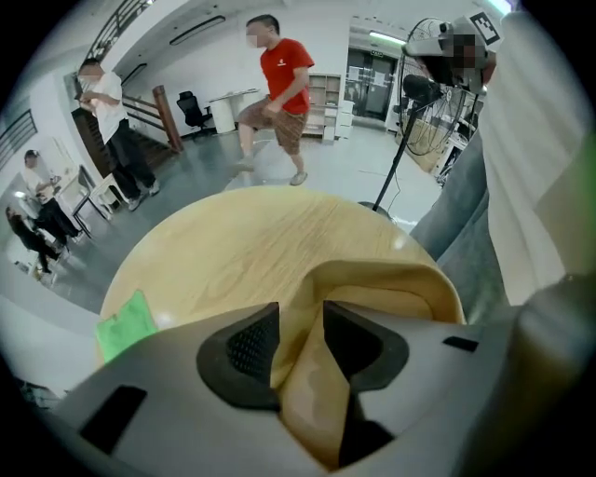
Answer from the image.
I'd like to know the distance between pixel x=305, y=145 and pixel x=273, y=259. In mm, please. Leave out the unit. 2801
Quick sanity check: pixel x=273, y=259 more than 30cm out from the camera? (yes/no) no
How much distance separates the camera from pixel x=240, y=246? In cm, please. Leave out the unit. 19.7
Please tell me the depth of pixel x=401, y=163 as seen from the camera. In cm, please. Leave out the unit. 209.9
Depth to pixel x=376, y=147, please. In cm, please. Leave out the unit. 249.3
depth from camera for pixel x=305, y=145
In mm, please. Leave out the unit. 2373
